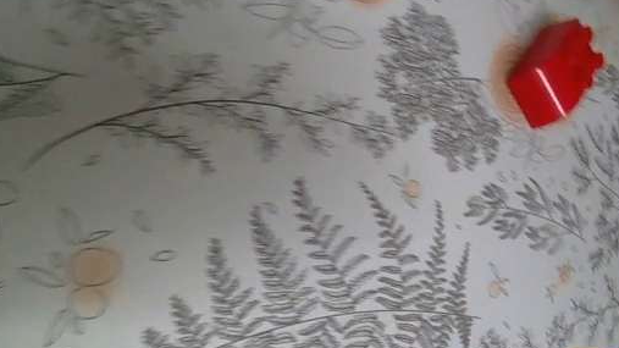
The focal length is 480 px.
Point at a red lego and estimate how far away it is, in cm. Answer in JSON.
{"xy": [553, 73], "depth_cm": 22.5}
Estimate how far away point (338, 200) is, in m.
0.179
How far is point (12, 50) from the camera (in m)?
0.121
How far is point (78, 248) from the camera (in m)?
0.130
